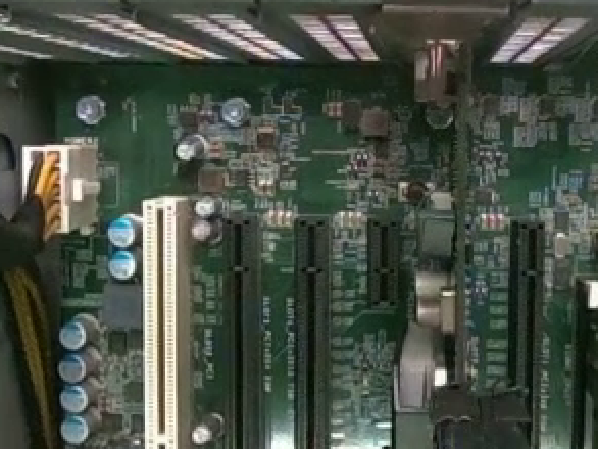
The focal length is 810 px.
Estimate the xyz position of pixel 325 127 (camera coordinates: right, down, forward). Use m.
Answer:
(0.008, -0.028, 0.232)

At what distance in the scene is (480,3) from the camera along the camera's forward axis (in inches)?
4.67

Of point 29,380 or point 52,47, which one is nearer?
point 52,47

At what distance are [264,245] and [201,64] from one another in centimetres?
5.5

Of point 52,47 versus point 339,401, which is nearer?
point 52,47

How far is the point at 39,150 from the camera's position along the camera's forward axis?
0.726 ft

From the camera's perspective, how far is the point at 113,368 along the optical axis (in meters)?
0.25

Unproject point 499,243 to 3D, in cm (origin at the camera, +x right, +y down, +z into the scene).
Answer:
(5.8, 0.6, 22.7)

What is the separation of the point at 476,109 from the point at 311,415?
10.1 centimetres

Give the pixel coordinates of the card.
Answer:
(439, 354)

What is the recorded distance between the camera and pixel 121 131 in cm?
24.2

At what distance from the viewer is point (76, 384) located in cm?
24.7

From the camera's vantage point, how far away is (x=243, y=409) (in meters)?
0.24

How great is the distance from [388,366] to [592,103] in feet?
0.32

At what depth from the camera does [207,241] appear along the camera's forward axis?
9.29 inches

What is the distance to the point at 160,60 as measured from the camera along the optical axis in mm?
227
